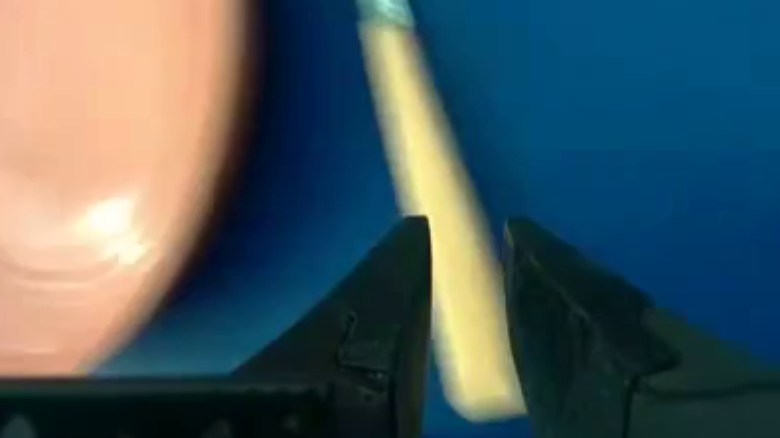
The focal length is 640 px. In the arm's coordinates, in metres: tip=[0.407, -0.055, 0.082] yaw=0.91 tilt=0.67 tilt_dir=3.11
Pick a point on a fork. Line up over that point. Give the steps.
Fork: pixel (470, 275)
Where the gripper would land: (557, 245)
Offset right in the picture ~ -0.022 m
Offset up in the picture ~ -0.008 m
Picture right, in the arm's axes = (cos(yaw), sin(yaw)) = (cos(0.91), sin(0.91)) = (0.614, 0.790)
Picture up, in the arm's axes = (-sin(yaw), cos(yaw)) = (-0.790, 0.614)
Move = offset right * picture right + offset up * picture up = -0.022 * (0.614, 0.790) + (-0.008) * (-0.790, 0.614) = (-0.007, -0.022) m
New position = tip + move = (0.407, -0.055) + (-0.007, -0.022) = (0.400, -0.077) m
Distance to move = sqrt((-0.007)**2 + (-0.022)**2) = 0.023 m
Already lined up (within 0.02 m)? 0.023 >= 0.02, so no
